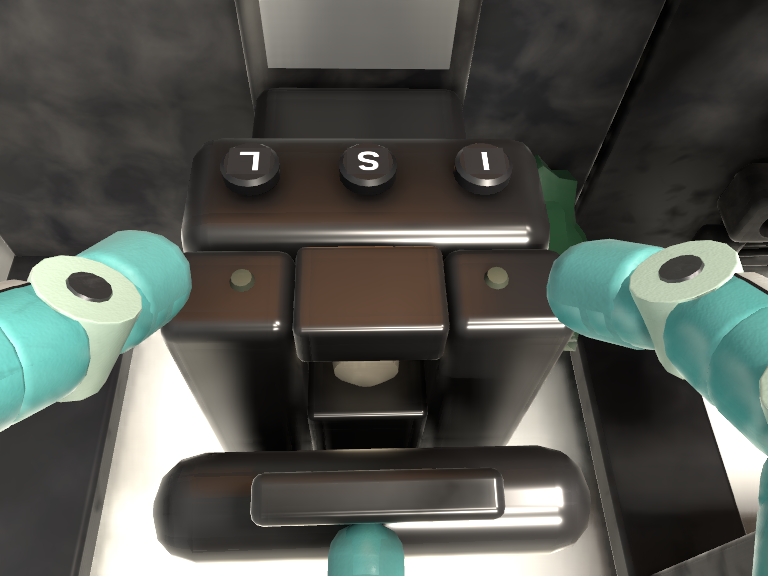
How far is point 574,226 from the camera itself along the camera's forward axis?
489mm

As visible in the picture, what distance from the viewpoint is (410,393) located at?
0.849ft

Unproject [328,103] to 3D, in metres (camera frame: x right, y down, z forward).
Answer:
(-0.033, -0.111, 0.390)

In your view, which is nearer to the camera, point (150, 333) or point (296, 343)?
point (150, 333)

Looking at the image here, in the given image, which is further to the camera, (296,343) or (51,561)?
(51,561)

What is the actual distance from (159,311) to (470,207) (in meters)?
0.134

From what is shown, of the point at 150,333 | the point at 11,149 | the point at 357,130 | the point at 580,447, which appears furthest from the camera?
the point at 580,447

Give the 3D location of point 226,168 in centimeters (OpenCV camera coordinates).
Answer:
(-5.3, -4.0, 21.6)

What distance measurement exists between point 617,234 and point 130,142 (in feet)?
1.379

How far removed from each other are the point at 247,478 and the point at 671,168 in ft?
1.512

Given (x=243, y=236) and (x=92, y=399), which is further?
(x=92, y=399)

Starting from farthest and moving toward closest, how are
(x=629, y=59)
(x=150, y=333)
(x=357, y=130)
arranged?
(x=629, y=59)
(x=357, y=130)
(x=150, y=333)

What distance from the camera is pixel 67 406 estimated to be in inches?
20.22

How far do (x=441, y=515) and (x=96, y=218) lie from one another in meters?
0.485

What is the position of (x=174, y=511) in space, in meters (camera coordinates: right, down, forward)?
(-0.055, 0.059, 0.170)

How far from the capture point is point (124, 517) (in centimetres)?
52.5

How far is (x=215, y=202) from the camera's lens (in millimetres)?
218

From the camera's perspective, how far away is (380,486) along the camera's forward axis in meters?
0.151

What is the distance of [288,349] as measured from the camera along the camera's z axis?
0.205m

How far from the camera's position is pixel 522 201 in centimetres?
22.3

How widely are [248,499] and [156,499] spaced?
0.026 meters

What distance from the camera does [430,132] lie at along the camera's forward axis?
380 mm

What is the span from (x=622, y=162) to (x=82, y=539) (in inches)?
19.42
